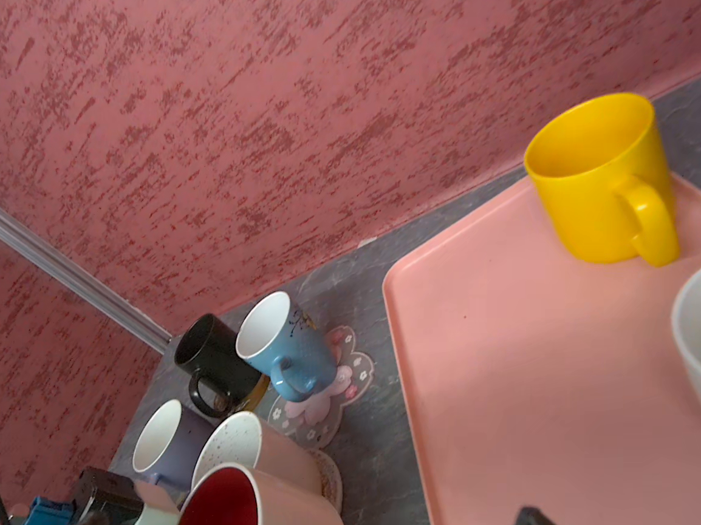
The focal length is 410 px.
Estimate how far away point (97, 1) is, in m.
0.476
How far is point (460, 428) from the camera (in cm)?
34.1
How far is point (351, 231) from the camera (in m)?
0.648
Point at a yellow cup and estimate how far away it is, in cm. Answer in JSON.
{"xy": [625, 203], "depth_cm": 26.9}
